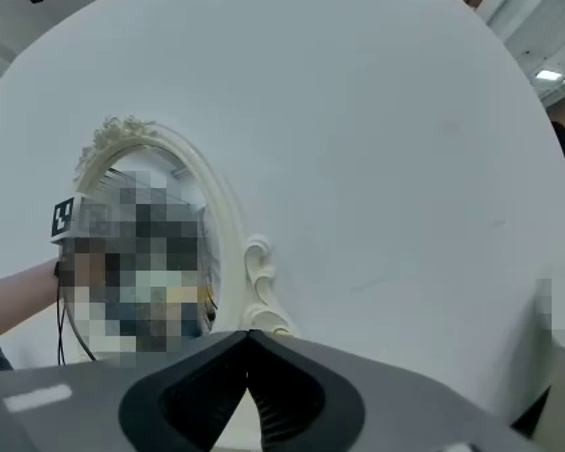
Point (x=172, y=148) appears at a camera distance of 15.7 in.
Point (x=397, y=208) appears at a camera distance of 16.7 in.
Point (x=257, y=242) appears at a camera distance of 14.9 in.
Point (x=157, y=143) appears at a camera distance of 15.9 in.
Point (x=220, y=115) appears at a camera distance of 17.1 in.
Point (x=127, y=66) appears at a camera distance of 18.0 in.
